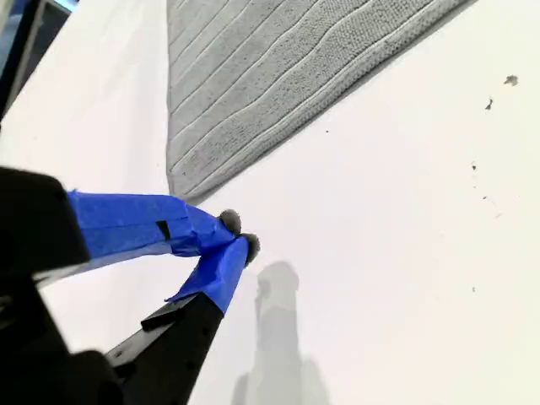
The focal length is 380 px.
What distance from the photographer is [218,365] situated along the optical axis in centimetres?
16.5

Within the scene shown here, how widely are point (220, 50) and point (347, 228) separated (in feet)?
0.505

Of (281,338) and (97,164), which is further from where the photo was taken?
(97,164)

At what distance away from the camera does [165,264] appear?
0.214 meters

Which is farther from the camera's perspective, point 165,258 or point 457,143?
point 165,258

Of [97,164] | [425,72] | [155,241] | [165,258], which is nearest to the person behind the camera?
[155,241]

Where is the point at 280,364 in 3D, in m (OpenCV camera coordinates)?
(0.003, 0.061, 0.143)

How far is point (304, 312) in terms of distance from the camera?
0.464 feet

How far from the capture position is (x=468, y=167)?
11.4 centimetres

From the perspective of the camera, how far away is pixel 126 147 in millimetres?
298

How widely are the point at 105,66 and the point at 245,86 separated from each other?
25.4cm

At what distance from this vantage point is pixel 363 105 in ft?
0.484

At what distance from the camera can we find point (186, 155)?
0.743ft

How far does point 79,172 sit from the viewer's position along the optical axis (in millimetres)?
360

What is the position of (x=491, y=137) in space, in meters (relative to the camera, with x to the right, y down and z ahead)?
(0.064, -0.019, 0.112)

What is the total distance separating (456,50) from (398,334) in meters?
0.094

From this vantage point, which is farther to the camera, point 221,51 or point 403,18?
point 221,51

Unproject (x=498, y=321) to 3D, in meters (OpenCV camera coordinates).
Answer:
(0.058, 0.031, 0.099)

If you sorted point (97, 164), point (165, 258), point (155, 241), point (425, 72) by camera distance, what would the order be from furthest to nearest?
point (97, 164)
point (165, 258)
point (425, 72)
point (155, 241)

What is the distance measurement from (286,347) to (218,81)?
0.155 metres

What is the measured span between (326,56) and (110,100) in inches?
10.00

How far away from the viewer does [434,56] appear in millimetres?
132

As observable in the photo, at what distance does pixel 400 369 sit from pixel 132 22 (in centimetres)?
38.1
